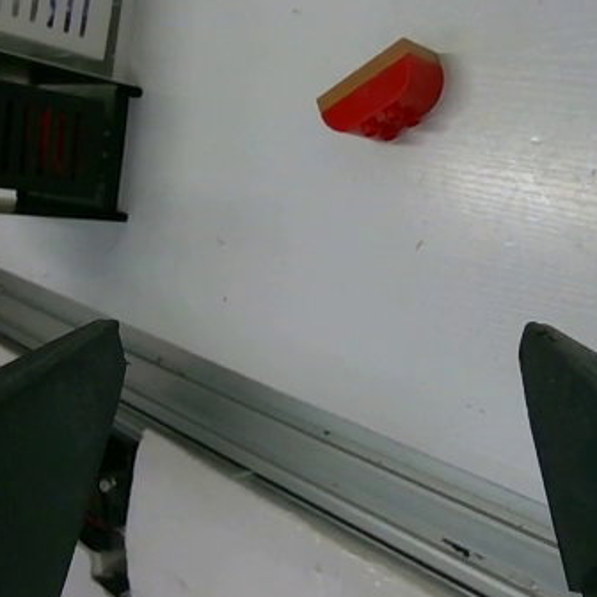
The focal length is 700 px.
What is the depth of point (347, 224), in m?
0.41
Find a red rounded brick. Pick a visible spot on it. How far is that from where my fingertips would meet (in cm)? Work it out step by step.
Where the fingertips would meet: pixel (318, 338), depth ≈ 14.9 cm
Red rounded brick: pixel (381, 91), depth ≈ 35.7 cm
Ahead = object depth - fingertip depth = 35.7 - 14.9 = 20.8 cm
Right of the fingertips ≈ 2.4 cm
Down from the fingertips ≈ -10.0 cm
Distance = √(ahead² + right² + down²) = √(20.8² + 2.4² + (-10.0)²) = 23.2 cm
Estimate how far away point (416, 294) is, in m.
0.38
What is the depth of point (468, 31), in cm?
36.1
